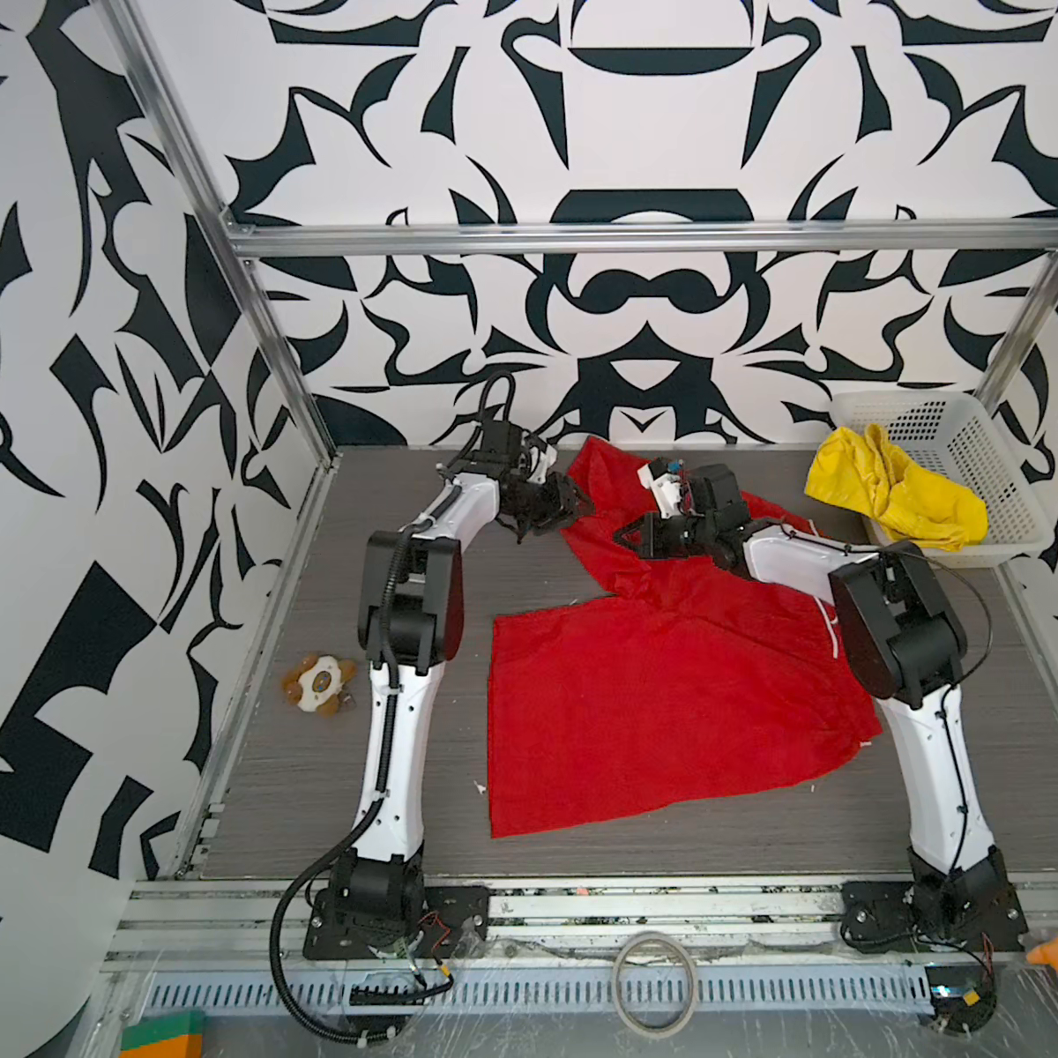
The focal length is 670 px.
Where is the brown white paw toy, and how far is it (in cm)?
(321, 682), 91.1 cm
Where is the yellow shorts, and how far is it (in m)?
(858, 468), 1.040 m
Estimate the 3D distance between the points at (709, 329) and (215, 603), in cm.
85.8
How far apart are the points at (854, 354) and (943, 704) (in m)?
0.707
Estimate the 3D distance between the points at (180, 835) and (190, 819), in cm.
2.0
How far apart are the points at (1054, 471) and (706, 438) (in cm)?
56.8
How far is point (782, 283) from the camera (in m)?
1.040
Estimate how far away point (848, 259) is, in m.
1.014
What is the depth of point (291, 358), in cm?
112.1
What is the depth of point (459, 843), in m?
0.814
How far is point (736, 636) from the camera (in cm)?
96.4
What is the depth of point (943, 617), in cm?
62.1
